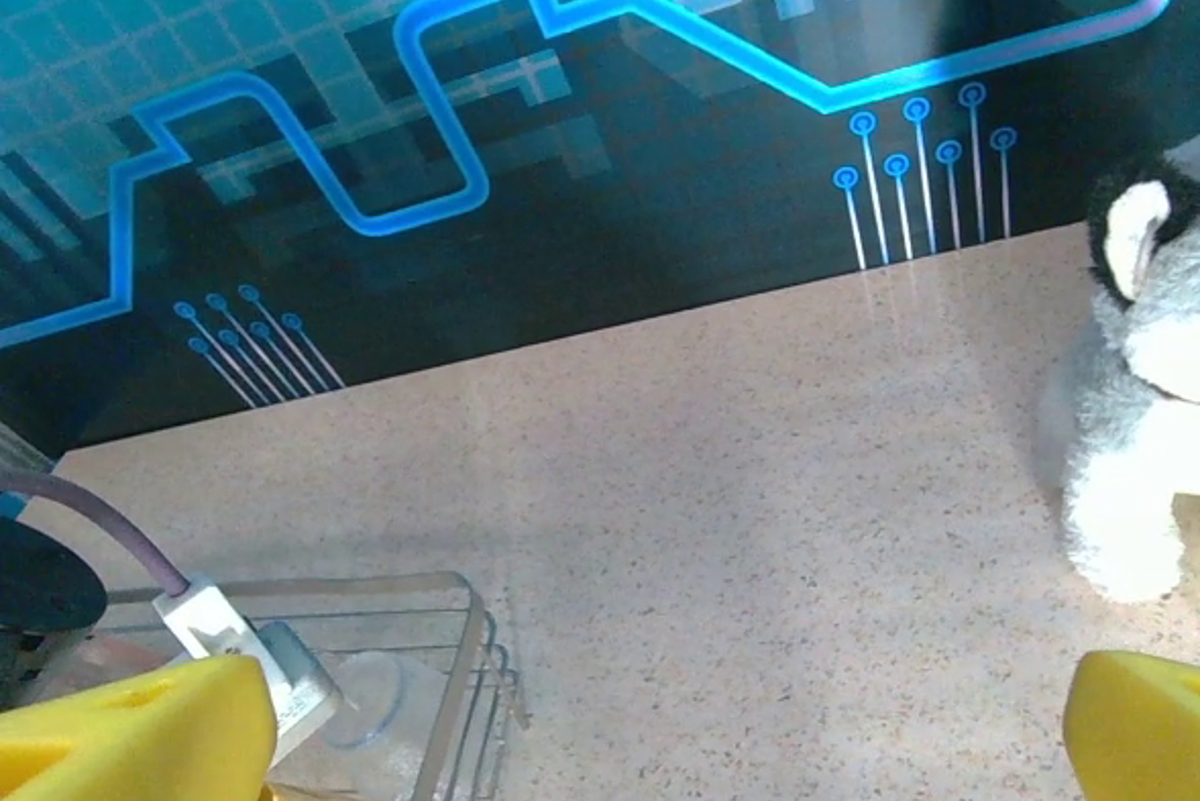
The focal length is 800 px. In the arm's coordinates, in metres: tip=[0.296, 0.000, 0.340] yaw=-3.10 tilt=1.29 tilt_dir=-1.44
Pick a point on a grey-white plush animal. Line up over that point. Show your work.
Grey-white plush animal: at (1174, 396)
Going straight down, the gripper lands: below the image
Gap right in the image ~ 0.164 m
Gap up in the image ~ 0.202 m
Image right, in the arm's axes = (cos(yaw), sin(yaw)) = (cos(-3.10), sin(-3.10)) = (-0.999, -0.042)
Image up, in the arm's axes = (-sin(yaw), cos(yaw)) = (0.042, -0.999)
Move = gap right * image right + gap up * image up = 0.164 * (-0.999, -0.042) + 0.202 * (0.042, -0.999) = (-0.155, -0.209) m
New position = tip + move = (0.296, 0.000) + (-0.155, -0.209) = (0.141, -0.209) m
Length of the move = sqrt((-0.155)**2 + (-0.209)**2) = 0.260 m
Lined up before moving (within 0.02 m)? 0.260 >= 0.02, so no
